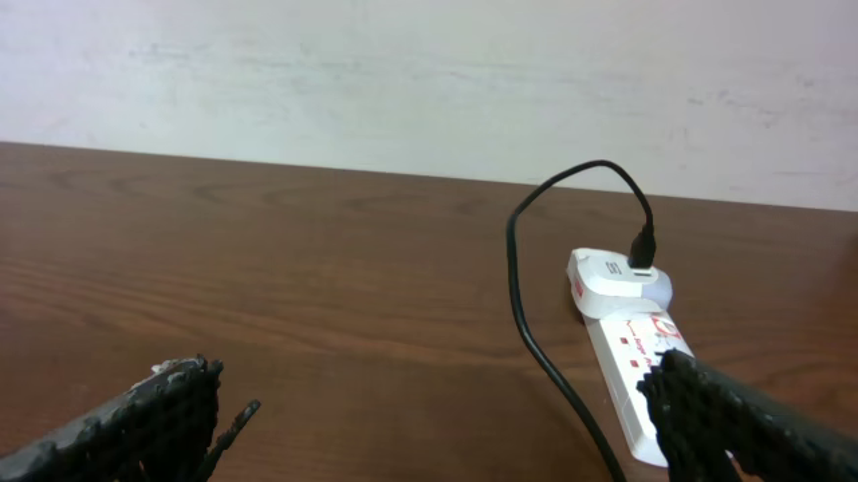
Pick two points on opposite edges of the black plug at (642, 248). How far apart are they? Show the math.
Physical span ≈ 3.5 cm
Endpoints: (639, 268), (648, 223)
Apparent span = sqrt((648 - 639)^2 + (268 - 223)^2) = 46 px
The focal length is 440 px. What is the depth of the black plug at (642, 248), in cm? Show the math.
Depth = focal length * physical span / apparent span = 440 * 3.5 / 46 = 33.5 cm
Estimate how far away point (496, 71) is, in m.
0.539
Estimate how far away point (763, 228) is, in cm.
53.6
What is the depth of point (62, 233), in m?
0.444
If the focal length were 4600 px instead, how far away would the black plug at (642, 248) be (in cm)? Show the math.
Depth = focal length * physical span / apparent span = 4600 * 3.5 / 46 = 350.0 cm
